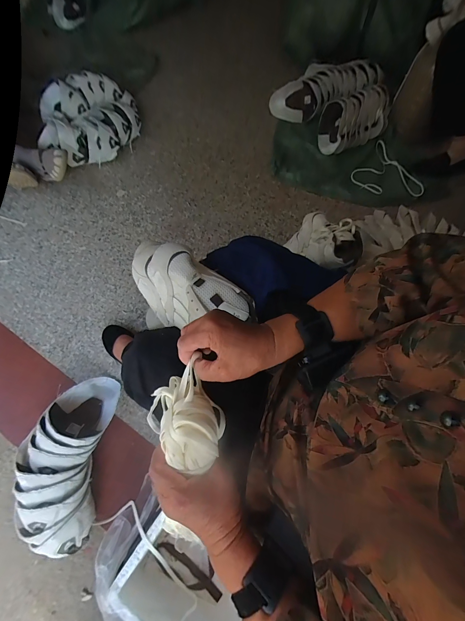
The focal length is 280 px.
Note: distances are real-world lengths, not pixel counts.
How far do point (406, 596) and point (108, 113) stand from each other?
160.1cm

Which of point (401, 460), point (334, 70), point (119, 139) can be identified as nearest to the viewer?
point (401, 460)

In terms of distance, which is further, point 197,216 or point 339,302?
point 197,216

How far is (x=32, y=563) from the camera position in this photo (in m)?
0.664

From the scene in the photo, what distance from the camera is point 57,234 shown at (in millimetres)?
1079

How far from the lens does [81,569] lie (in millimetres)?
652

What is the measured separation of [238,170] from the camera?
122.6cm

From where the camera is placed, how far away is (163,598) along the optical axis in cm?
55.8

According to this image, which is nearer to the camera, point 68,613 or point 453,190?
point 68,613

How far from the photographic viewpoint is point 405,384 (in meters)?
0.216

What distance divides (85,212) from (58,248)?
0.626 ft

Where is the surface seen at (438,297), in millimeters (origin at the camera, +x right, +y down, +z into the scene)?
(190, -11, 254)

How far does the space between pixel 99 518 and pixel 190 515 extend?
594 millimetres

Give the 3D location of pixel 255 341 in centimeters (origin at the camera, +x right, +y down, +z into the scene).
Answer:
(2.4, 3.4, 29.1)

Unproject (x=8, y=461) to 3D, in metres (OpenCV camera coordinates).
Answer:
(-0.628, 0.427, 0.749)

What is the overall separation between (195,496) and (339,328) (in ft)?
0.789

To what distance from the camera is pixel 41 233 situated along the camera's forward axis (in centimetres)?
108.1

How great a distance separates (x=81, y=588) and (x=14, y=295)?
0.886 m

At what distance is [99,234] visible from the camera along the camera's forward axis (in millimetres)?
1076

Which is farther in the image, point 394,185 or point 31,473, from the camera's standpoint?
point 394,185

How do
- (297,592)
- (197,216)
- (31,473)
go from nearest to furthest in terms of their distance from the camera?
(297,592) < (31,473) < (197,216)

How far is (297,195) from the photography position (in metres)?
1.158

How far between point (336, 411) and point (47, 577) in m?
0.901
